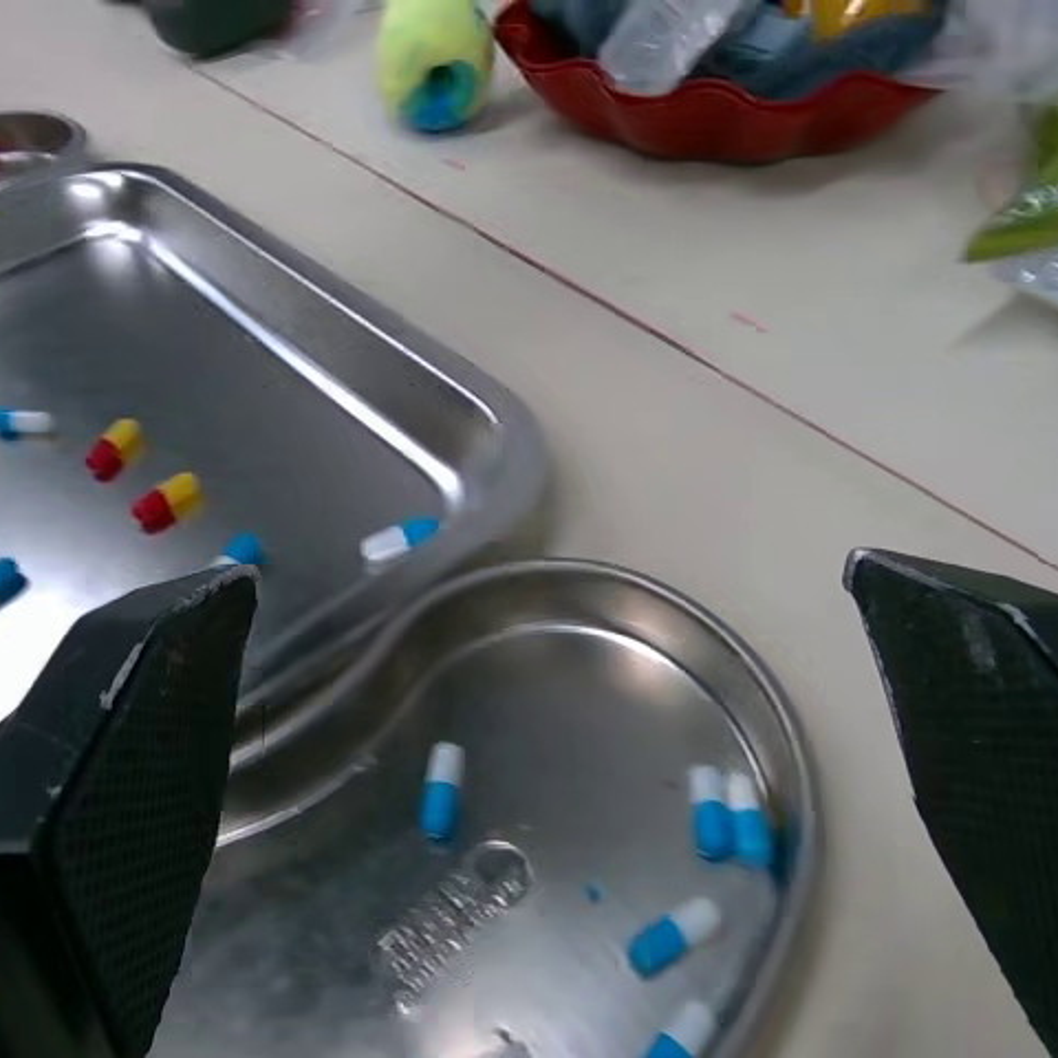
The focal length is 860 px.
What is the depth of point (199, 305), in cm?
35.4
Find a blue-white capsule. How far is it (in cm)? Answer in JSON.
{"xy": [446, 759], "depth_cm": 20.3}
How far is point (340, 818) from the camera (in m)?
0.195
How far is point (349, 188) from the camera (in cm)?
41.4
